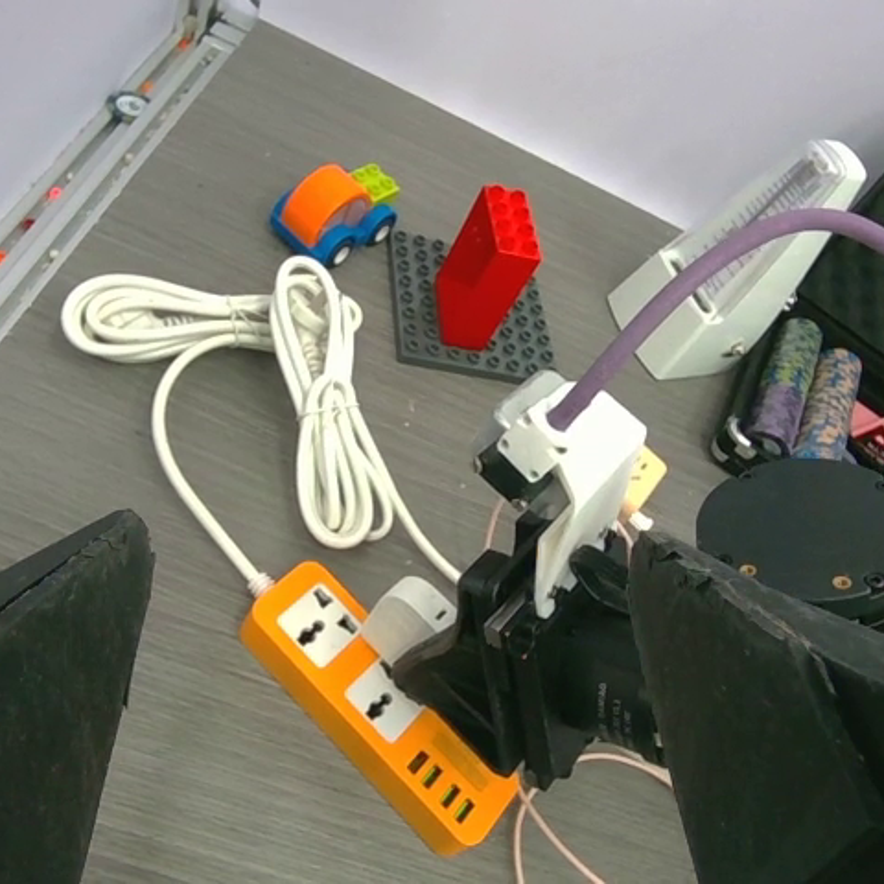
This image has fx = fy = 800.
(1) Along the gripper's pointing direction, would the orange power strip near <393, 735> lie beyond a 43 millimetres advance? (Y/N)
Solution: Y.
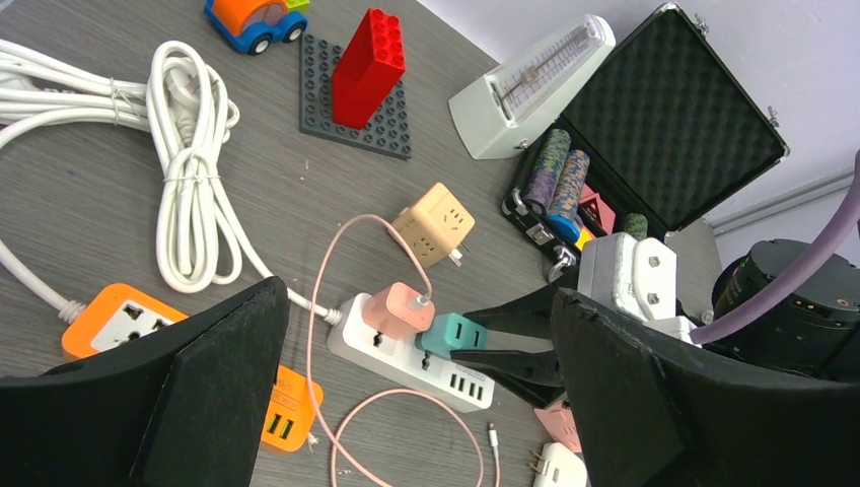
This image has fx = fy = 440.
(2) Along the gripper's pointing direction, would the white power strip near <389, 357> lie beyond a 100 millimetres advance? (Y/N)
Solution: N.
